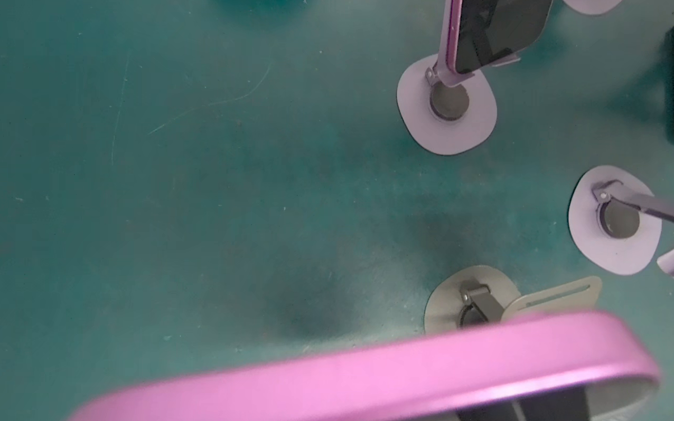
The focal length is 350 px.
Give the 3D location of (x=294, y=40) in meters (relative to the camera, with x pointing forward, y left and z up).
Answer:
(0.298, 0.034, 0.132)

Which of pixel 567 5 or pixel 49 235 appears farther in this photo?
pixel 567 5

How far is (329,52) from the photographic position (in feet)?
0.975

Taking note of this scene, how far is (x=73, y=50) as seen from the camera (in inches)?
11.42

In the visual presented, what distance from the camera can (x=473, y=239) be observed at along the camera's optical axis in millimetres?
277

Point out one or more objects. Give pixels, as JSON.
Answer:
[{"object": "purple-cased phone", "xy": [345, 385]}]

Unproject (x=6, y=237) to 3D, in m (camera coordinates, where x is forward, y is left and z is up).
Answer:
(0.267, 0.230, -0.018)

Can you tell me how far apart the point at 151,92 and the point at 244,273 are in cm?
15.1

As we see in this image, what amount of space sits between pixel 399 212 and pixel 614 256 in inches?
7.23

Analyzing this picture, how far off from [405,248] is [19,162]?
0.952 feet

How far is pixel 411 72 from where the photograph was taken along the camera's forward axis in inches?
11.63

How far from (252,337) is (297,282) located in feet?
0.156

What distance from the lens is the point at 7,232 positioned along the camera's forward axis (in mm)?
268

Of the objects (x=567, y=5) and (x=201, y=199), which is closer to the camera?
(x=201, y=199)

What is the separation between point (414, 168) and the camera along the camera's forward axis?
0.933 feet

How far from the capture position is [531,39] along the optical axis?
23.0 centimetres

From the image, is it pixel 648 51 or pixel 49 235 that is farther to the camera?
pixel 648 51

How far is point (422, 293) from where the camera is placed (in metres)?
0.269
